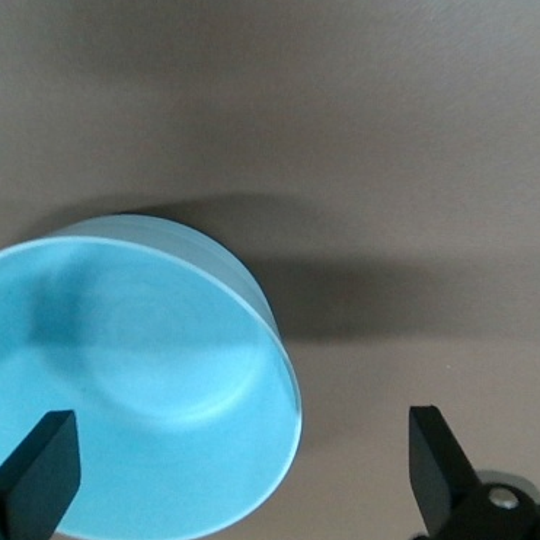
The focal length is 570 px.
Query: How far is the fingertip position from the blue bowl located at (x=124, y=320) in m? No need to be exact. Leave out the unit.
Result: 0.07
